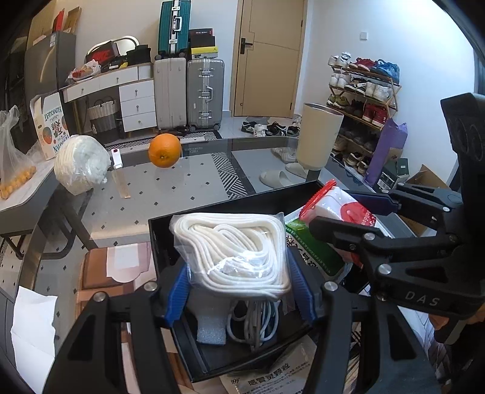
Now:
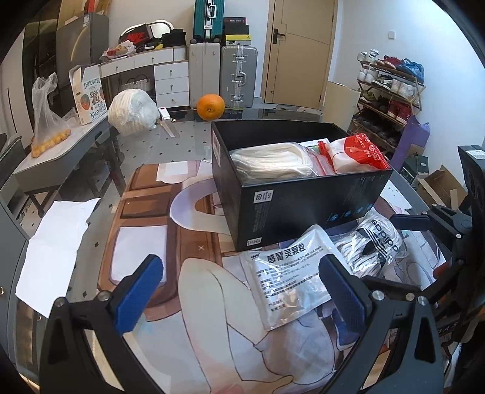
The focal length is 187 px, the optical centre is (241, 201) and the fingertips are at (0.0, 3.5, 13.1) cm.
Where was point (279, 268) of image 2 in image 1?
[261, 388]
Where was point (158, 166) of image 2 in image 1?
[107, 253]
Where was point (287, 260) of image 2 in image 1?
[270, 381]
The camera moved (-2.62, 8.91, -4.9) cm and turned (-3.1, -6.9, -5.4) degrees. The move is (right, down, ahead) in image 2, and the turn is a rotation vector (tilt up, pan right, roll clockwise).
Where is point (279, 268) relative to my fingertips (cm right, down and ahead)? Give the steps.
In image 1: (261, 388)
Lens distortion: too large to triangulate
Estimated depth ~ 14.0 cm
Right of the camera ~ 3.0 cm
Down from the camera ~ 5.4 cm
Offset = (right, down, depth) - fingertips = (3.0, 5.4, 14.0) - (0.0, 3.5, 13.1) = (3.0, 1.9, 0.9) cm
Between the fingers? no
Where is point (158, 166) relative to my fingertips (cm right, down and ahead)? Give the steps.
In image 1: (107, 253)
Lens distortion: too large to triangulate
Estimated depth ~ 25.0 cm
Right of the camera ~ -12.2 cm
Down from the camera ~ -5.1 cm
Offset = (right, down, depth) - fingertips = (-12.2, -5.1, 25.0) - (0.0, 3.5, 13.1) = (-12.2, -8.6, 11.9) cm
Between the fingers? no
